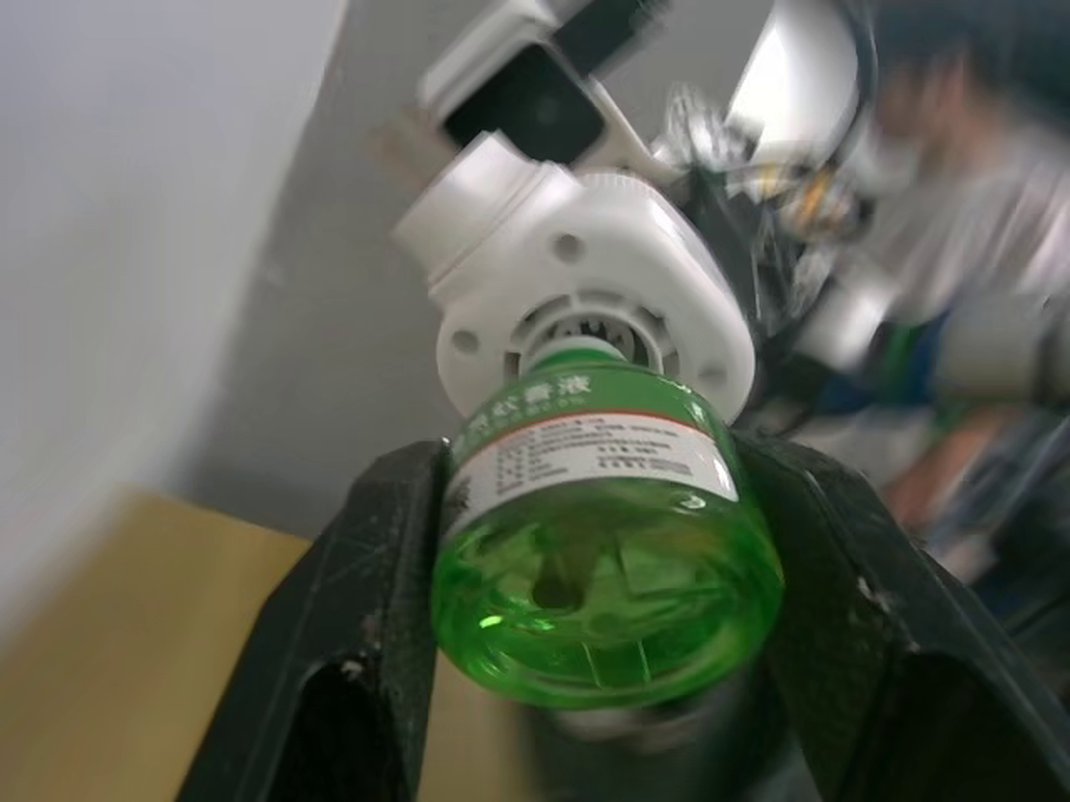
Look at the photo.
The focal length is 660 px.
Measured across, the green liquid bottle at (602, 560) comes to 4.4 centimetres.
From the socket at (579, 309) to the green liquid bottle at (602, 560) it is 5.5 centimetres.
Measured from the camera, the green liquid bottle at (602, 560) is 7.3 centimetres away.
